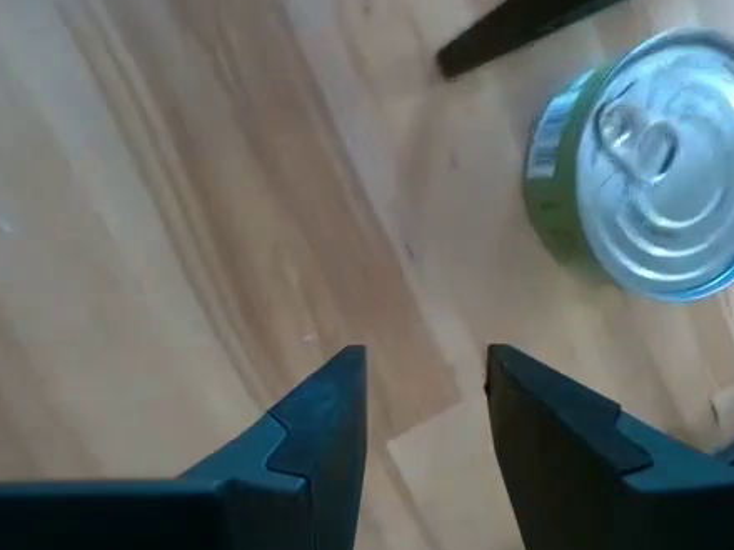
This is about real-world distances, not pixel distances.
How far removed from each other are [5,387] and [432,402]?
137 mm

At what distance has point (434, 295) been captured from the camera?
19.2 centimetres

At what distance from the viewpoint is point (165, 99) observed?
0.16 meters

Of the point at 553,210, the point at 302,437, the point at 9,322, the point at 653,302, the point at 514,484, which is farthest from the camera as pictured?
the point at 653,302

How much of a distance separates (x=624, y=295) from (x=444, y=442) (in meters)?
0.09

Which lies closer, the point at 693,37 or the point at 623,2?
the point at 693,37

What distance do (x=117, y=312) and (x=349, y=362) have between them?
103 millimetres

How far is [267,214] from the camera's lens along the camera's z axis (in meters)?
0.17

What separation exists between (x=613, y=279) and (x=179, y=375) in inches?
5.86

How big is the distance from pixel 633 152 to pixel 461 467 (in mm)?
127

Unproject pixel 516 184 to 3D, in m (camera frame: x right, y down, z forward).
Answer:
(0.054, -0.033, 0.193)

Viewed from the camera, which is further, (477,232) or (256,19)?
(477,232)

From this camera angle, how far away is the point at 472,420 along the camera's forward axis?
0.668 feet

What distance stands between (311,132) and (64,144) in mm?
71

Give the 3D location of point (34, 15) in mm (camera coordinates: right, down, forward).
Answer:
(-91, -71, 150)

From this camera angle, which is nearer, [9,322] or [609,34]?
[9,322]

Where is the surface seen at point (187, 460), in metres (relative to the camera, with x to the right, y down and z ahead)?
(-0.059, 0.061, 0.180)

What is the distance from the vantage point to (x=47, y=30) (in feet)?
0.50

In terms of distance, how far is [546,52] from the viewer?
0.19 meters

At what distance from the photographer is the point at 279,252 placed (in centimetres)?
17.6

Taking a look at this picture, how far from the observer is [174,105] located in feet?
0.53

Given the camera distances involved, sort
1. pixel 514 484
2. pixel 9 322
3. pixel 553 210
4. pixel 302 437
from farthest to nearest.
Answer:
pixel 553 210, pixel 9 322, pixel 514 484, pixel 302 437

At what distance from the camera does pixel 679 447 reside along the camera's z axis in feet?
0.21
